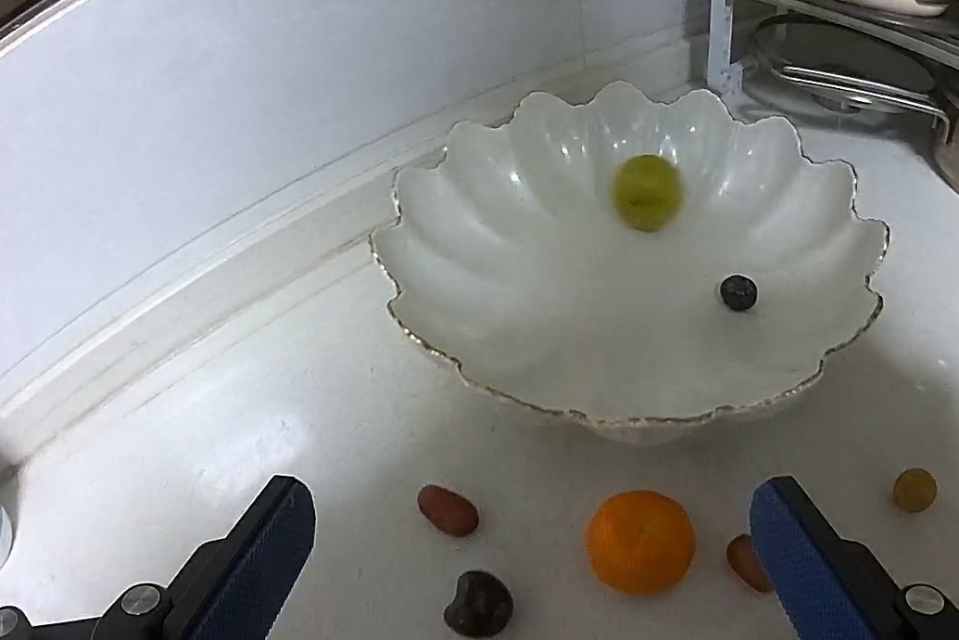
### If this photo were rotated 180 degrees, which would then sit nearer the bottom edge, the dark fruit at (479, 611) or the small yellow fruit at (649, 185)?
The small yellow fruit

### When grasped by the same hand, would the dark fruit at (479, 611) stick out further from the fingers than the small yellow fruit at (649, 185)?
No

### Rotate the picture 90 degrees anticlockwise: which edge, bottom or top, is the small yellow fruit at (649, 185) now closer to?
Top

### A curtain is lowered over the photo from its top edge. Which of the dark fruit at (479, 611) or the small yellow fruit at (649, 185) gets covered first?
The small yellow fruit

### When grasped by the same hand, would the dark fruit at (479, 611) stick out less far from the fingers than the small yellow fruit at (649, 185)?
Yes

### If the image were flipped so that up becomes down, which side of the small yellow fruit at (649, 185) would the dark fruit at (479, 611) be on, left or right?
Left

